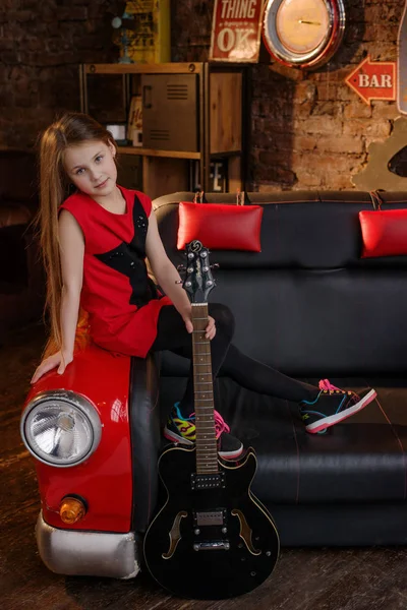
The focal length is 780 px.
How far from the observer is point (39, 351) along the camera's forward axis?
389 cm

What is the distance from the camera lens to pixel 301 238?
8.34ft

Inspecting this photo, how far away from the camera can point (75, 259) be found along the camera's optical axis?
6.63 feet

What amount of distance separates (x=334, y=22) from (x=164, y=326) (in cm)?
222

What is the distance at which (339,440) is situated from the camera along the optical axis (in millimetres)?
2061

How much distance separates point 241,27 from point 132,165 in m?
0.94

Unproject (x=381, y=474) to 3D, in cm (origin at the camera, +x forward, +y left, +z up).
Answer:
(198, -45, -43)

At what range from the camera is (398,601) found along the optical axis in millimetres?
1955

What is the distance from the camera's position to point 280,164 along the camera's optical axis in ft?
13.8

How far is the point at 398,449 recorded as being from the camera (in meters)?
2.00

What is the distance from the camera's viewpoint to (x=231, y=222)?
247 centimetres

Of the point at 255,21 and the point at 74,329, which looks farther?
the point at 255,21

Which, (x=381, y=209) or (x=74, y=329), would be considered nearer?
(x=74, y=329)

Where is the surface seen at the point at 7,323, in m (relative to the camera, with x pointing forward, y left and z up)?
(4.06, 1.02, -0.10)

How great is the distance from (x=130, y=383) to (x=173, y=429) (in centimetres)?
25

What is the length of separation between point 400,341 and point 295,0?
1.98 metres

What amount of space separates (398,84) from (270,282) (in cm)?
164

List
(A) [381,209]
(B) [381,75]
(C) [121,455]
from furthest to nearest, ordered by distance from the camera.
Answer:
(B) [381,75] > (A) [381,209] > (C) [121,455]

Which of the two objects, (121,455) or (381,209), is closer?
(121,455)

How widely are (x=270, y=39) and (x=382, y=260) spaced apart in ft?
5.91

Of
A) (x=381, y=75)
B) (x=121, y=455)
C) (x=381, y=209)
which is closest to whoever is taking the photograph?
(x=121, y=455)

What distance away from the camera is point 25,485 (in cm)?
260

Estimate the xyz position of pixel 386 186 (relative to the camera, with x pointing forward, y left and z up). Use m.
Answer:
(3.78, -0.89, 0.58)
